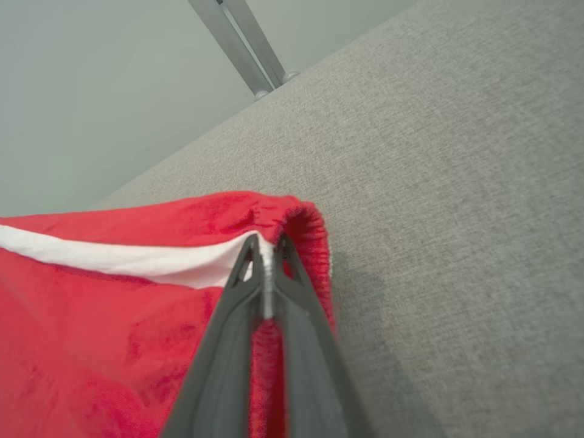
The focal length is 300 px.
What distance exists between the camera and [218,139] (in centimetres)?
29.9

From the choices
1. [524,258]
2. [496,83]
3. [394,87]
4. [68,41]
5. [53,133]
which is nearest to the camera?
[524,258]

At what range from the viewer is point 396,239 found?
0.473 feet

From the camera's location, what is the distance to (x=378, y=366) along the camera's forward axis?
120 millimetres

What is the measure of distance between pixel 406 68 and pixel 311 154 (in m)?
0.09

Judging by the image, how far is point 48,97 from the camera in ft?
1.72

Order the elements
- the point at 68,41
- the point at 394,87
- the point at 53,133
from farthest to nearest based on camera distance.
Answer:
the point at 53,133, the point at 68,41, the point at 394,87

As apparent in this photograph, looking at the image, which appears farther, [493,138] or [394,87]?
[394,87]

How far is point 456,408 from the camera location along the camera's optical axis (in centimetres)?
10.5

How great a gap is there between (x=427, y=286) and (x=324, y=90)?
0.18 metres

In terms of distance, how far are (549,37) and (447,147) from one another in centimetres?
8.8

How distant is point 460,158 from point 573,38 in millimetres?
92

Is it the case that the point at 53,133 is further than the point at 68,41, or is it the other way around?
the point at 53,133

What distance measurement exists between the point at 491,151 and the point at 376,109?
0.247 feet

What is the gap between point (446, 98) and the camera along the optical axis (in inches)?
7.03

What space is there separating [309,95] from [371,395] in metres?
0.22

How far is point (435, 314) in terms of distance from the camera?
0.12 meters

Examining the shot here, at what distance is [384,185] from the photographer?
164 millimetres

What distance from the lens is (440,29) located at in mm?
223

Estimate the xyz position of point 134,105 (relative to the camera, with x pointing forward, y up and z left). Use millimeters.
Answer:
(565, 228, 314)

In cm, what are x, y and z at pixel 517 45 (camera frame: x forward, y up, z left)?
(17.8, 9.8, -12.7)

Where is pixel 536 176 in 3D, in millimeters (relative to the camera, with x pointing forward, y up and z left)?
(133, 18, -101)

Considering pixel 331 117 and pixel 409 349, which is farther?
pixel 331 117
